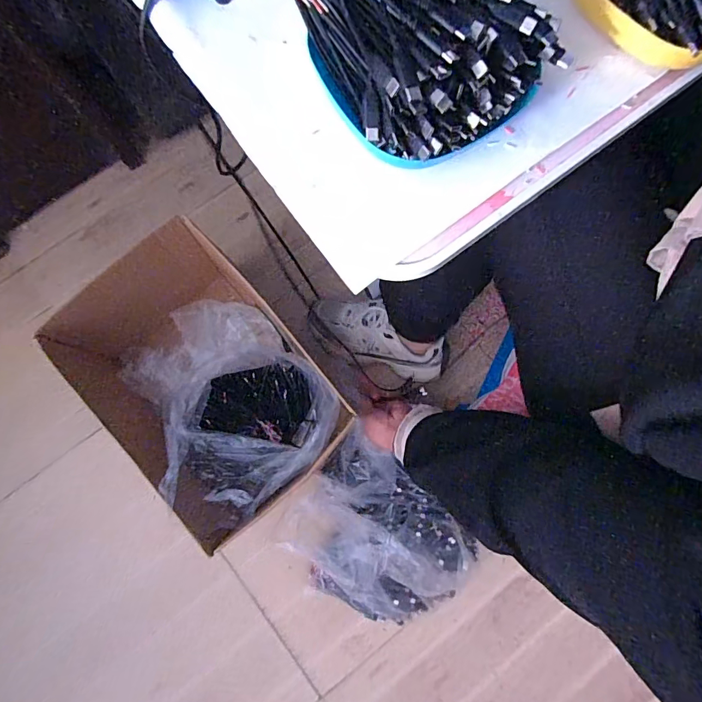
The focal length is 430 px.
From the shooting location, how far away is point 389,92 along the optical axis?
0.806 ft

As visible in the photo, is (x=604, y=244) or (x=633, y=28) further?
(x=604, y=244)

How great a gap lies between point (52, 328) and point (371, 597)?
0.606 m

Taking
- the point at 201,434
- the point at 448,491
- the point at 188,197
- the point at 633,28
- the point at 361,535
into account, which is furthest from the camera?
the point at 188,197

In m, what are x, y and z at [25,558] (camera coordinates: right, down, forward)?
(-0.578, 0.368, 0.763)

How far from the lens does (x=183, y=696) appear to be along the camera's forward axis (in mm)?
754

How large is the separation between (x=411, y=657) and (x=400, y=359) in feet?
1.685

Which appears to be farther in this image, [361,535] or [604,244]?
[361,535]

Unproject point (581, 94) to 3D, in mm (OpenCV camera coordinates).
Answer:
(168, -187, 313)

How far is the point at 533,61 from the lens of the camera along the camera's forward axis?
0.912 ft

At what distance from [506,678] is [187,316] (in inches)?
31.81

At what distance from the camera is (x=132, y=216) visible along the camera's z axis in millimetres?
845

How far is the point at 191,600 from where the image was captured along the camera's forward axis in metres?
0.759

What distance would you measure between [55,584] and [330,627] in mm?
482

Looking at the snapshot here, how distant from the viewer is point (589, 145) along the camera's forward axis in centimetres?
30.8

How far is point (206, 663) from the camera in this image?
0.756 meters

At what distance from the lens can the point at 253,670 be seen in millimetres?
754

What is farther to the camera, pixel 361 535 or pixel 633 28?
pixel 361 535

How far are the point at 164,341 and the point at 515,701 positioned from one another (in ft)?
2.737

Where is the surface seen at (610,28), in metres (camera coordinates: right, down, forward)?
(0.183, -0.228, 0.304)

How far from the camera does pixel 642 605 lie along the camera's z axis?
8.79 inches

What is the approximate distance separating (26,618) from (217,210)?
2.591ft

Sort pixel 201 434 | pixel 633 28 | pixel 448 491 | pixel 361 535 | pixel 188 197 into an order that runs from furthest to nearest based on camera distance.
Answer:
1. pixel 188 197
2. pixel 361 535
3. pixel 201 434
4. pixel 448 491
5. pixel 633 28
